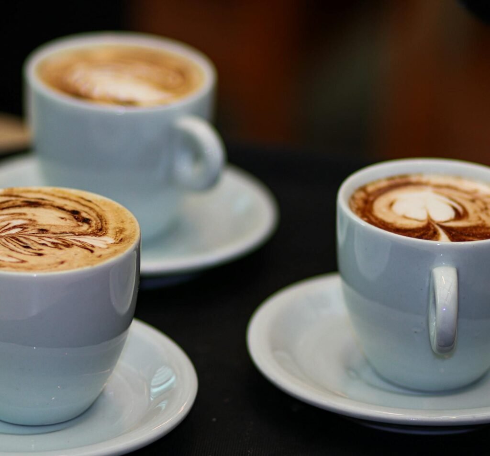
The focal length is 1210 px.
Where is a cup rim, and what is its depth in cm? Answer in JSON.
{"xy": [116, 39], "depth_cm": 57.7}
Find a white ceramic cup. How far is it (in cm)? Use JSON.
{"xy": [127, 138], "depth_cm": 50.3}
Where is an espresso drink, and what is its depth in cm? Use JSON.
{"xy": [121, 75], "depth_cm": 53.9}
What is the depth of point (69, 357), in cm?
38.6
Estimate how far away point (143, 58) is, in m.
0.568
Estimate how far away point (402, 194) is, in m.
0.439
